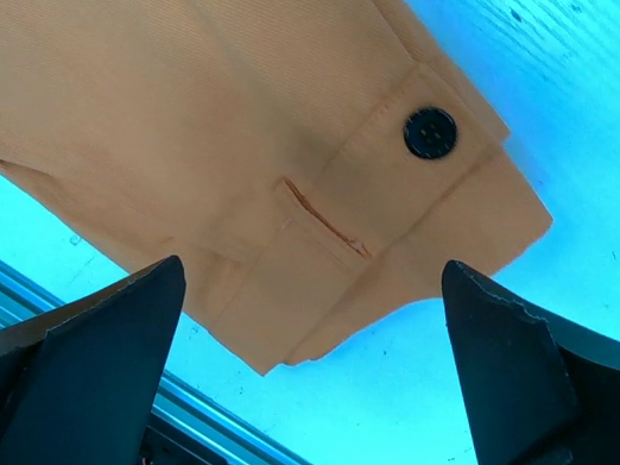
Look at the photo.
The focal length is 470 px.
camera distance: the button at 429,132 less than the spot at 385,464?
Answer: yes
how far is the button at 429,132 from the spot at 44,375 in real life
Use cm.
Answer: 14.5 cm
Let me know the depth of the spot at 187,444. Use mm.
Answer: 367 mm
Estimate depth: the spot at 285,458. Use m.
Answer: 0.349 m
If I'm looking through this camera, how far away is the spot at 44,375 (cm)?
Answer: 8.0 cm
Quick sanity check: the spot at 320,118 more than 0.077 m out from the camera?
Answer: yes
